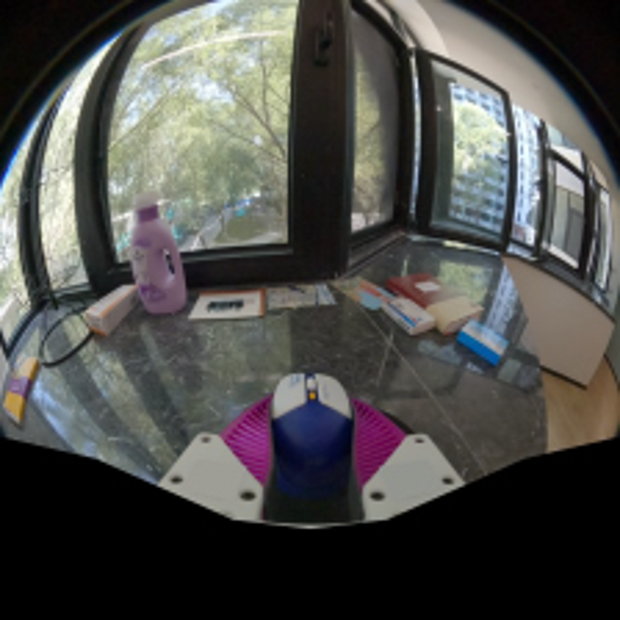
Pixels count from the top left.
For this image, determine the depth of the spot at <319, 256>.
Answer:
Approximately 23.0 inches.
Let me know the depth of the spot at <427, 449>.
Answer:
Roughly 3.3 inches.
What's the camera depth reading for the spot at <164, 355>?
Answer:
Its depth is about 14.5 inches.
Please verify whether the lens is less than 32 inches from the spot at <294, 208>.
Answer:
Yep.
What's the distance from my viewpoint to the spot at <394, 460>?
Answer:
Roughly 3.2 inches from the viewpoint.
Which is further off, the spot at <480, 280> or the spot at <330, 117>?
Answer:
the spot at <480, 280>
